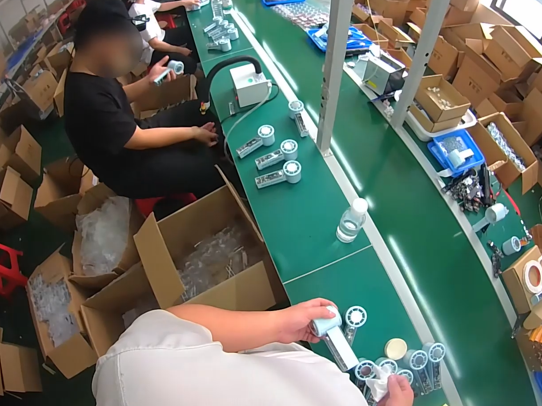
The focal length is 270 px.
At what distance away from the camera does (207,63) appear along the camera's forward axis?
4.339 feet

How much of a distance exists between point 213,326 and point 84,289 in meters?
1.18

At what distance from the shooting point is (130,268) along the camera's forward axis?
120.7 centimetres

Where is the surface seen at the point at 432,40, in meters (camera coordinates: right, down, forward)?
(0.504, -0.528, 0.646)

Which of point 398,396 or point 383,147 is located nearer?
point 398,396

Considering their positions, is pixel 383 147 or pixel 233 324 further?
pixel 383 147

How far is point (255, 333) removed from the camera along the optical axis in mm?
476

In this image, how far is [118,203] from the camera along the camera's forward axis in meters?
1.52

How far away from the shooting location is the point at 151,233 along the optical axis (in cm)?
96.9

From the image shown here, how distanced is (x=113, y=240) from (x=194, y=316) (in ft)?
4.05

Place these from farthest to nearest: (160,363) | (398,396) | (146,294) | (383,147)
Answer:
1. (146,294)
2. (383,147)
3. (398,396)
4. (160,363)

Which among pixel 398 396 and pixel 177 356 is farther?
pixel 398 396

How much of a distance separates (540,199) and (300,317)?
2.81 m

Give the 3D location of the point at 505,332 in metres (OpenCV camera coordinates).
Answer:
(0.880, 0.507, 0.658)

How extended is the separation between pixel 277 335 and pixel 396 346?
38.8 centimetres

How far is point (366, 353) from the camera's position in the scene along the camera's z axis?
650mm

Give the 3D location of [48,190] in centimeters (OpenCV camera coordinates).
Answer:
(-161.6, -8.6, 147.2)

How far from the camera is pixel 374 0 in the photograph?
2.99 metres

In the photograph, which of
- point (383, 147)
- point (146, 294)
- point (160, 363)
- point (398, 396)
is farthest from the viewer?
point (146, 294)

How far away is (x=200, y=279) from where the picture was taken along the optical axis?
1320 mm

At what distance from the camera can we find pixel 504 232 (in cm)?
76.9

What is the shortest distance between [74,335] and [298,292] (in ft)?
4.17

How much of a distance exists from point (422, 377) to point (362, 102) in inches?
46.41
